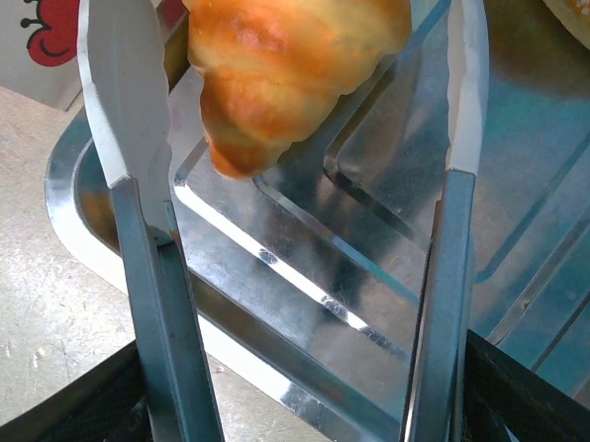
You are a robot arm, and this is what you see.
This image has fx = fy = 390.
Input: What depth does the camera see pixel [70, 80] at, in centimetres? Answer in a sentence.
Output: The range from the camera to pixel [70, 80] is 15 centimetres.
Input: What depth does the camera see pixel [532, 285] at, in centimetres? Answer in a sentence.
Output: The range from the camera to pixel [532, 285] is 17 centimetres.
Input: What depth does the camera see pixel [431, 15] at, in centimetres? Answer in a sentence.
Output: The range from the camera to pixel [431, 15] is 16 centimetres.
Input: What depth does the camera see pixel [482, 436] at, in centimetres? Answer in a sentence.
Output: The range from the camera to pixel [482, 436] is 8 centimetres.
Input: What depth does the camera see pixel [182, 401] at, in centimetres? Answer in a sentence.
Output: The range from the camera to pixel [182, 401] is 8 centimetres.
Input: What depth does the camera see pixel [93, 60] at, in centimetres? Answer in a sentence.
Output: The range from the camera to pixel [93, 60] is 10 centimetres.
